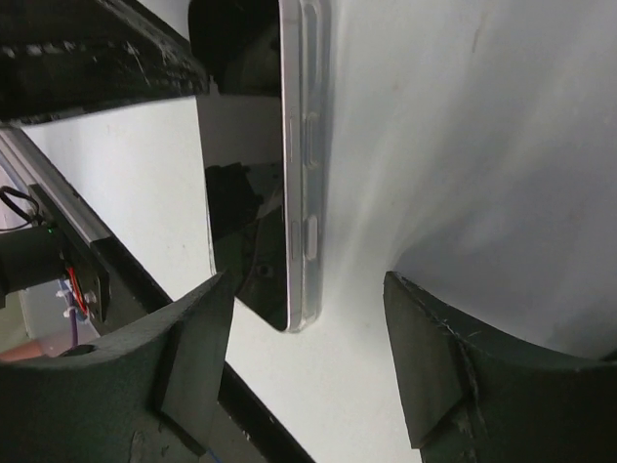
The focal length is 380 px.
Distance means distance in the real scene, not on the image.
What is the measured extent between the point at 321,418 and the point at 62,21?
0.211m

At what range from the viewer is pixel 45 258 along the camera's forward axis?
400 millimetres

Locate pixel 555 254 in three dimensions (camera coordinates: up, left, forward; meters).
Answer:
(-0.007, -0.072, 0.110)

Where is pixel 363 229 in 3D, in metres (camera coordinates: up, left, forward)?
(0.001, -0.022, 0.155)

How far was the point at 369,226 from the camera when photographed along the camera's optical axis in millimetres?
152

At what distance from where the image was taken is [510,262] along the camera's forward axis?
0.119 m

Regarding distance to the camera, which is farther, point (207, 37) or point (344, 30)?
point (207, 37)

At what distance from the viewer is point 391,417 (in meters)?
0.170

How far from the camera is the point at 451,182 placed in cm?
12.6

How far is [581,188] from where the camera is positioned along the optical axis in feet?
0.334

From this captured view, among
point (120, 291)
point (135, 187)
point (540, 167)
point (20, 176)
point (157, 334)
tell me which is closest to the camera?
point (157, 334)

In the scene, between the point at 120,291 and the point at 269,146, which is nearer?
the point at 269,146

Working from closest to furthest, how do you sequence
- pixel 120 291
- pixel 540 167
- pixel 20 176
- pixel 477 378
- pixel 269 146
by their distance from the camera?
pixel 477 378
pixel 540 167
pixel 269 146
pixel 120 291
pixel 20 176

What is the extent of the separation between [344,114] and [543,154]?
0.071 m

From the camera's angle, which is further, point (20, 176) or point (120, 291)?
point (20, 176)

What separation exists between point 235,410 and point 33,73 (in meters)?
0.233

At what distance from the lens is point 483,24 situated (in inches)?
4.26

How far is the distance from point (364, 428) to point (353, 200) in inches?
4.43

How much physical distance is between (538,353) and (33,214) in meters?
0.562

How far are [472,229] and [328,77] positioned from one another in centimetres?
7.9

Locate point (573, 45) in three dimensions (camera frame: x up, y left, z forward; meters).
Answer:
(0.047, -0.068, 0.096)

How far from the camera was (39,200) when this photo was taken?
17.48 inches

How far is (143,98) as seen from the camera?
158mm
